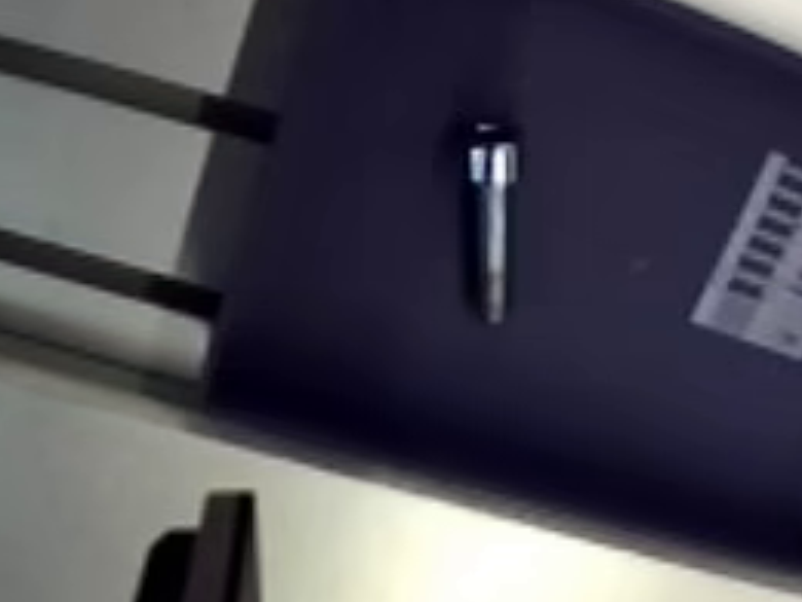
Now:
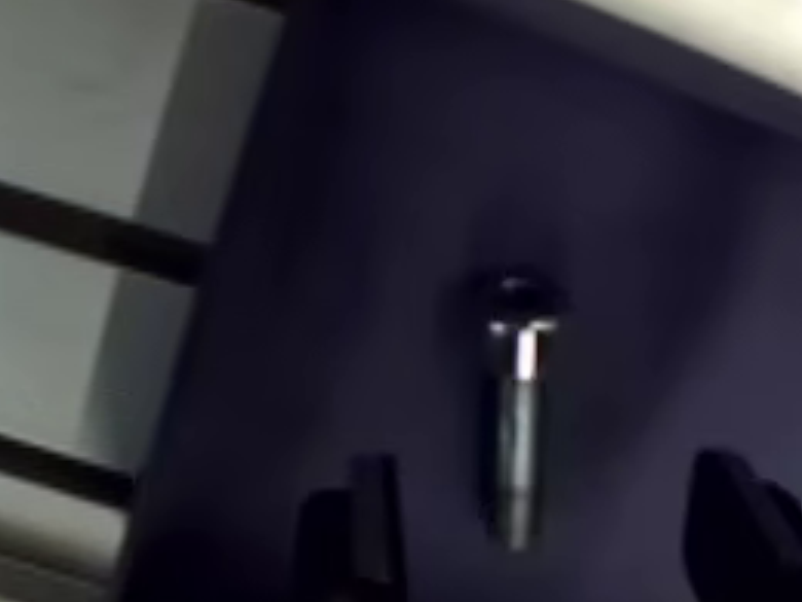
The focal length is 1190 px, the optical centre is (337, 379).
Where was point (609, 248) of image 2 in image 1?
[549, 105]
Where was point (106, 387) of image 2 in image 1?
[200, 221]
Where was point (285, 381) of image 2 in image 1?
[330, 205]
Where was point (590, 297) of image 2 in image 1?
[539, 131]
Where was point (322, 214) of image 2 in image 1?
[356, 85]
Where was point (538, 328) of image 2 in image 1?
[505, 148]
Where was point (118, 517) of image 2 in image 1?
[205, 327]
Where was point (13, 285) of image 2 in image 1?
[135, 145]
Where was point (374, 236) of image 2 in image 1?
[391, 99]
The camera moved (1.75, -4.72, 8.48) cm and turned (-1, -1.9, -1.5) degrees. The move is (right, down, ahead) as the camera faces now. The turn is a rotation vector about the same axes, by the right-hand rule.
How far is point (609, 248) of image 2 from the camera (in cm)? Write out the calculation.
In image 1: (549, 105)
Lens distortion: too large to triangulate
Estimated depth: about 18.4 cm
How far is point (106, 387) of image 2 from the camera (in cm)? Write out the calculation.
In image 1: (200, 221)
Lens distortion: small
With the camera's turn undone = (200, 221) rotated by (1, 1.9, 1.5) degrees = (244, 197)
Parallax in y = 197 - 387 = -190 px
Pixels from centre = 197 - 379 = -182 px
Depth = (focal length * move down - pixels from centre * move ahead) / parallax = (1190 * (-4.72) - (-182) * 8.48) / (-190) = (-5616.8 - (-1543.36)) / (-190) = -4073.44 / (-190) = 21.4 cm
